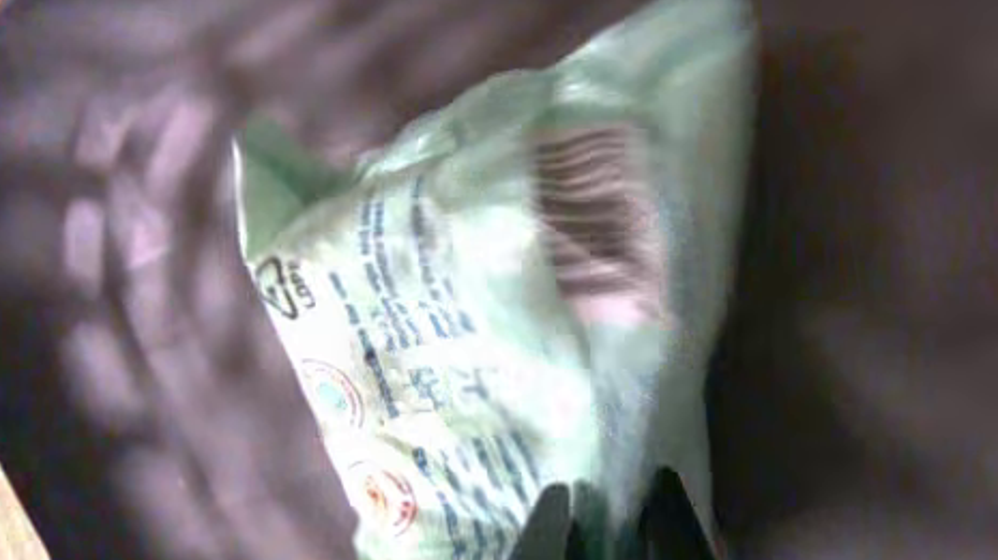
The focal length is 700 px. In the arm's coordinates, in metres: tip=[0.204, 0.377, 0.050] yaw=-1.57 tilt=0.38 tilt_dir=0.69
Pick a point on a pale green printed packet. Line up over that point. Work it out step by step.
Pale green printed packet: at (492, 273)
Going straight down, the gripper lands at: (627, 440)
Offset right in the picture ≈ -0.020 m
Offset up in the picture ≈ 0.031 m
Picture right, in the arm's axes = (cos(yaw), sin(yaw)) = (cos(-1.57), sin(-1.57)) = (0.001, -1.000)
Picture up, in the arm's axes = (-sin(yaw), cos(yaw)) = (1.000, 0.001)
Move = offset right × picture right + offset up × picture up = -0.020 × (0.001, -1.000) + 0.031 × (1.000, 0.001) = (0.031, 0.020) m
New position = tip + move = (0.204, 0.377) + (0.031, 0.020) = (0.235, 0.397) m
Length of the move = √(0.031² + 0.020²) = 0.037 m
Lined up before moving (within 0.02 m)? 0.037 ≥ 0.02, so no
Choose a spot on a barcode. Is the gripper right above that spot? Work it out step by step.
Barcode: at (597, 211)
Going straight down, the gripper lands at: (627, 440)
Offset right in the picture ≈ -0.004 m
Offset up in the picture ≈ 0.041 m
Picture right, in the arm's axes = (cos(yaw), sin(yaw)) = (cos(-1.57), sin(-1.57)) = (0.001, -1.000)
Picture up, in the arm's axes = (-sin(yaw), cos(yaw)) = (1.000, 0.001)
Move = offset right × picture right + offset up × picture up = -0.004 × (0.001, -1.000) + 0.041 × (1.000, 0.001) = (0.041, 0.004) m
New position = tip + move = (0.204, 0.377) + (0.041, 0.004) = (0.245, 0.381) m
Length of the move = √(0.041² + 0.004²) = 0.041 m
Lined up (within 0.02 m)? 0.041 ≥ 0.02, so no
